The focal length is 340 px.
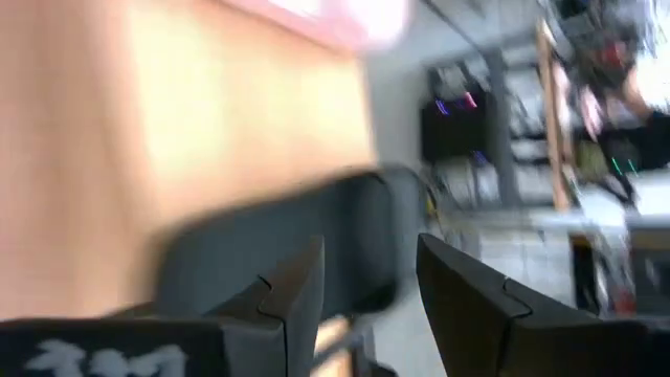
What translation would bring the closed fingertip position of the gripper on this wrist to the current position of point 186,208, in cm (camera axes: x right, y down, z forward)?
(-8.4, -0.9, 5.6)

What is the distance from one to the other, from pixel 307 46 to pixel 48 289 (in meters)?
0.246

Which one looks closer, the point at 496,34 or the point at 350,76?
the point at 350,76

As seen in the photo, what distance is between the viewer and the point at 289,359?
0.203 ft

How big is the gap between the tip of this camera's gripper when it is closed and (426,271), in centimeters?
2.2

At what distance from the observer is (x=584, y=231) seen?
2156 mm

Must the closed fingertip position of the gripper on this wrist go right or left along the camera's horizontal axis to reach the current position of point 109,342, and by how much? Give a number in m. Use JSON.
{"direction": "left", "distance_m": 0.034}

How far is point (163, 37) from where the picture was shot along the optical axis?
0.534 feet

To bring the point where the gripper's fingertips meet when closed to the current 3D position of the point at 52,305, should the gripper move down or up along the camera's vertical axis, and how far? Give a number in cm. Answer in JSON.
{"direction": "down", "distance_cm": 6.1}

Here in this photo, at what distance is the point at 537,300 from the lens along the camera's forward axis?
0.207 ft

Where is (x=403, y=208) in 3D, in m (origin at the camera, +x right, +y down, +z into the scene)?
(0.045, 0.012, 0.230)

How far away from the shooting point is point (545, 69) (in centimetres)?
213.3

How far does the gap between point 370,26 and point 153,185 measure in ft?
0.598

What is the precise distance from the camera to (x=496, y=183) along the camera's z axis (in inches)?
96.53

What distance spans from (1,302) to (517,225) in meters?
2.759

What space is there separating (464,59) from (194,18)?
2775mm

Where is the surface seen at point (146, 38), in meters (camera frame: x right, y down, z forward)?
(-0.089, -0.071, 0.157)

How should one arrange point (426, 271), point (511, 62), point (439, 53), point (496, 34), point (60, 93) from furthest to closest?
point (496, 34) > point (439, 53) > point (511, 62) > point (60, 93) > point (426, 271)

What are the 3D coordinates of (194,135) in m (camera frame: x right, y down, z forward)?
(-0.072, -0.028, 0.171)

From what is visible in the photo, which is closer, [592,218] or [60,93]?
[60,93]

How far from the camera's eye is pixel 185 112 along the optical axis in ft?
0.554

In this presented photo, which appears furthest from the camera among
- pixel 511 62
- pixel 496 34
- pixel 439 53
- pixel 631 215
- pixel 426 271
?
pixel 496 34

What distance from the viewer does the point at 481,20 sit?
11.887 feet

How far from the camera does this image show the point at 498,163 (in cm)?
229.9

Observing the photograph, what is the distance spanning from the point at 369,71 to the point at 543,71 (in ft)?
3.724

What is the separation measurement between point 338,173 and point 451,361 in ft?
0.603

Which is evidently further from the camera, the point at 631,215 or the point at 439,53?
the point at 439,53
